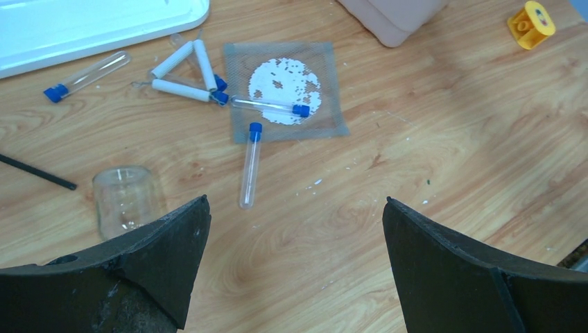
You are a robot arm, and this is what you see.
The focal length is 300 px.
- Sideways bump of the blue cap at <55, 91> with the gripper: trailing edge is left or right, camera view?
= right
- Swinging the camera left or right: which one points it more away from the blue cap at <55, 91>?
= right
